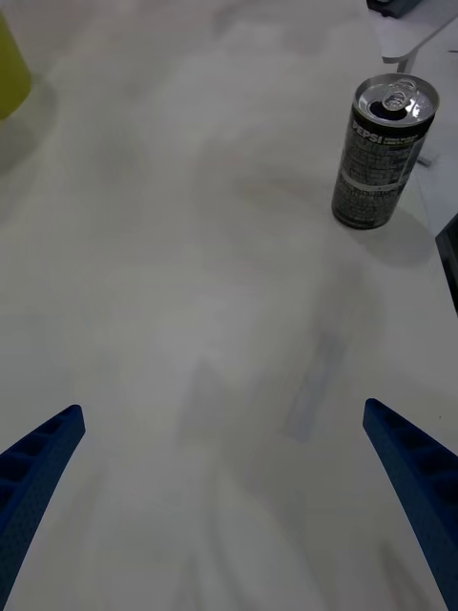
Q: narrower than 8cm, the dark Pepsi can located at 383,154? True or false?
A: True.
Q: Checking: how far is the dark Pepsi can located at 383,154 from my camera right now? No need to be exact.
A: 25cm.
